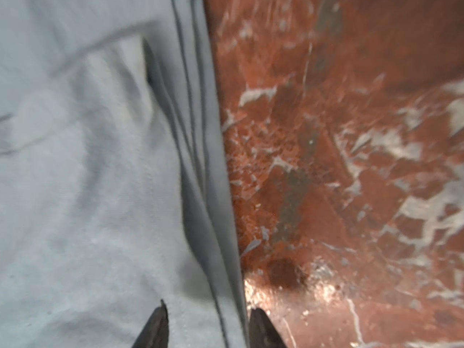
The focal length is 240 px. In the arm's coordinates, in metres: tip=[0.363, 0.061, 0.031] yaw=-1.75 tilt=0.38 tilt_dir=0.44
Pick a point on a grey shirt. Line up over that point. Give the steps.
Grey shirt: at (18, 186)
Spot straight below the gripper: (211, 294)
Error right in the image ~ -0.084 m
Error up in the image ~ 0.045 m
Image right, in the arm's axes = (cos(yaw), sin(yaw)) = (cos(-1.75), sin(-1.75)) = (-0.178, -0.984)
Image up, in the arm's axes = (-sin(yaw), cos(yaw)) = (0.984, -0.178)
Move = error right * image right + error up * image up = -0.084 * (-0.178, -0.984) + 0.045 * (0.984, -0.178) = (0.059, 0.075) m
Target = tip + move = (0.363, 0.061) + (0.059, 0.075) = (0.422, 0.136) m
Distance to move = sqrt(0.059**2 + 0.075**2) = 0.095 m
Lined up already (within 0.02 m)? 0.095 >= 0.02, so no
